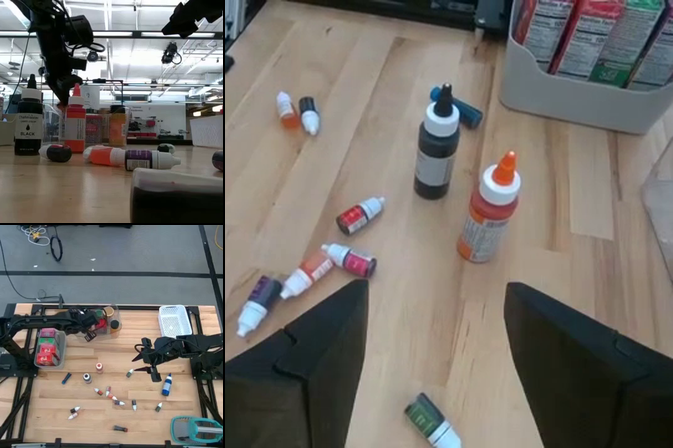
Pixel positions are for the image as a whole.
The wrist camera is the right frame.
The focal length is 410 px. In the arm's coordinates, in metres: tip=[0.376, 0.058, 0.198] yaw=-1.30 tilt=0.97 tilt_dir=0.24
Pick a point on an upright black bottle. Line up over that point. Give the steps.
Upright black bottle: pixel (435, 147)
Spot straight below the gripper: (408, 426)
Offset right in the picture ≈ 0.019 m
Offset up in the picture ≈ 0.199 m
Picture right, in the arm's axes = (cos(yaw), sin(yaw)) = (cos(-1.30), sin(-1.30)) = (0.267, -0.964)
Picture up, in the arm's axes = (-sin(yaw), cos(yaw)) = (0.964, 0.267)
Move = offset right × picture right + offset up × picture up = 0.019 × (0.267, -0.964) + 0.199 × (0.964, 0.267) = (0.197, 0.035) m
Goal = tip + move = (0.376, 0.058) + (0.197, 0.035) = (0.573, 0.093) m
Distance to move = √(0.197² + 0.035²) = 0.200 m
Lined up to begin with (within 0.02 m)? 0.200 ≥ 0.02, so no
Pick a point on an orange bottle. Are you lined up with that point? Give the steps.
Orange bottle: pixel (489, 214)
Spot straight below the gripper: (408, 426)
Offset right in the picture ≈ 0.056 m
Offset up in the picture ≈ 0.131 m
Picture right, in the arm's axes = (cos(yaw), sin(yaw)) = (cos(-1.30), sin(-1.30)) = (0.267, -0.964)
Picture up, in the arm's axes = (-sin(yaw), cos(yaw)) = (0.964, 0.267)
Move = offset right × picture right + offset up × picture up = 0.056 × (0.267, -0.964) + 0.131 × (0.964, 0.267) = (0.141, -0.019) m
Goal = tip + move = (0.376, 0.058) + (0.141, -0.019) = (0.517, 0.039) m
Distance to move = √(0.141² + (-0.019)²) = 0.142 m
Lined up (within 0.02 m)? 0.142 ≥ 0.02, so no
